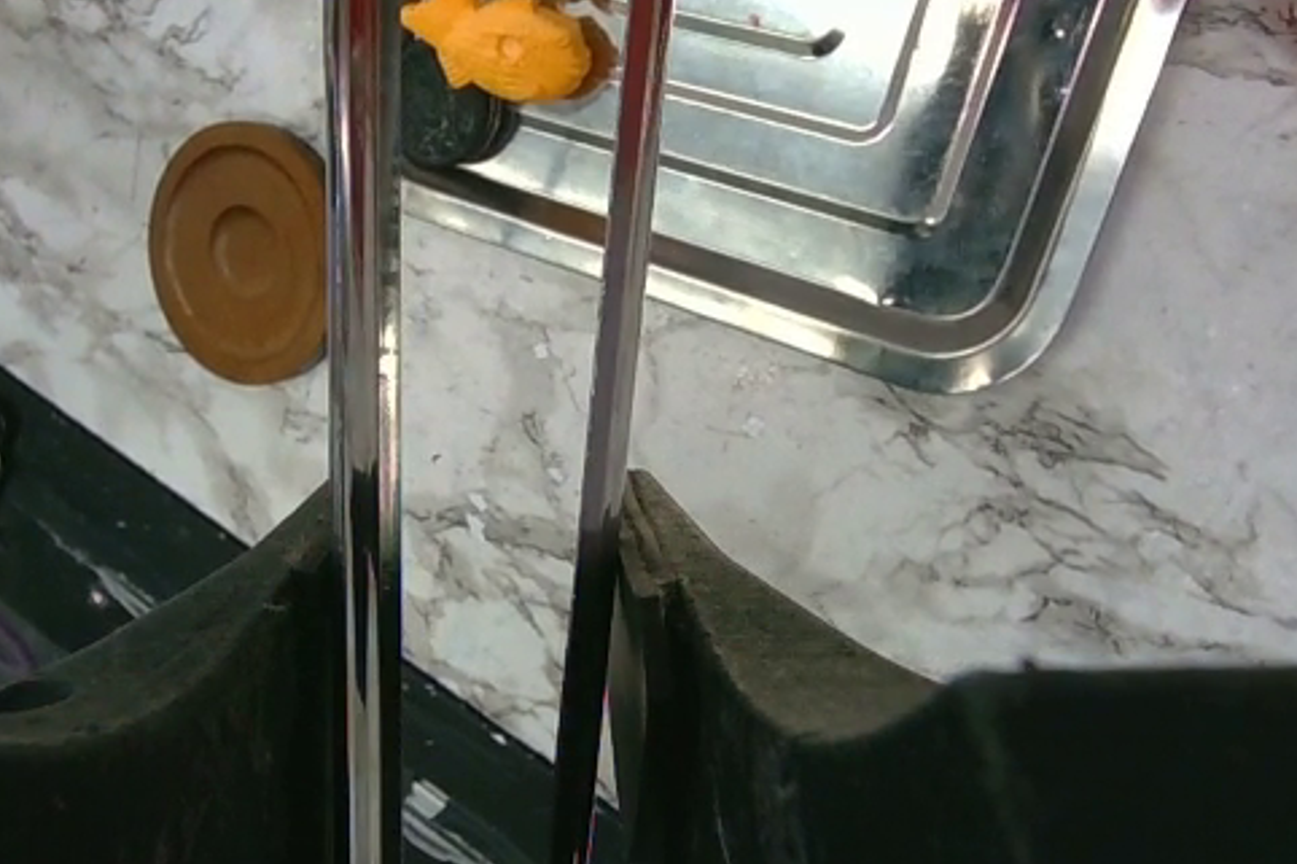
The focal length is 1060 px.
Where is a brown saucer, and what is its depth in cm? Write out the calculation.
Location: (238, 213)
Opposite edges: (236, 125), (236, 380)
Apparent size = 380 - 125 = 255 px
Actual size ~ 10.6 cm
Distance from the camera = focal length * actual size / apparent size = 1060 * 10.6 / 255 = 44.1 cm
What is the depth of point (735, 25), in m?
0.33
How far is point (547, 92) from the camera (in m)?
0.35
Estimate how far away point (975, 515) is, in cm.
32.0
